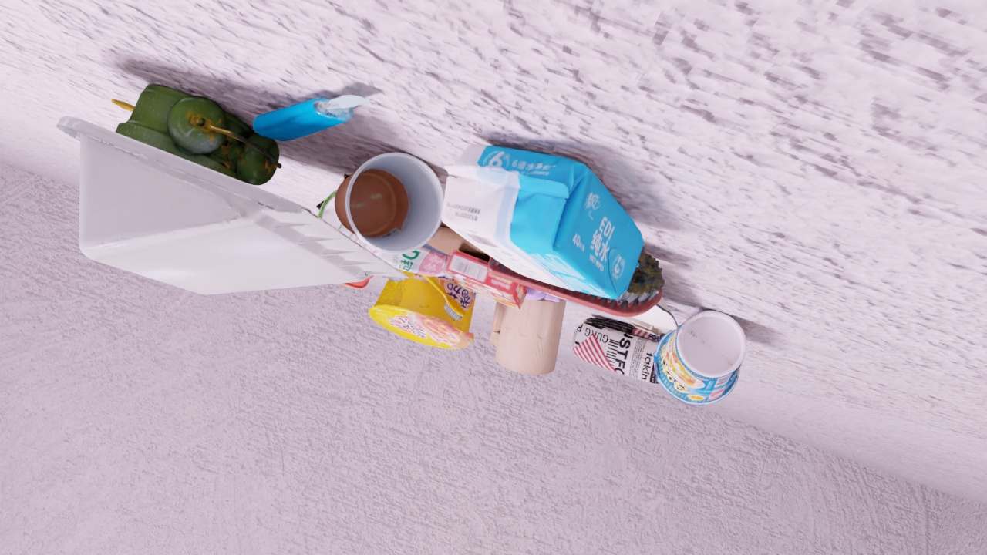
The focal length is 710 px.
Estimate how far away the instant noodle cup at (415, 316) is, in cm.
94.1
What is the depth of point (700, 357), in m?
0.725
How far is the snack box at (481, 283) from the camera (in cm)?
77.9
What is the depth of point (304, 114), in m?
0.492
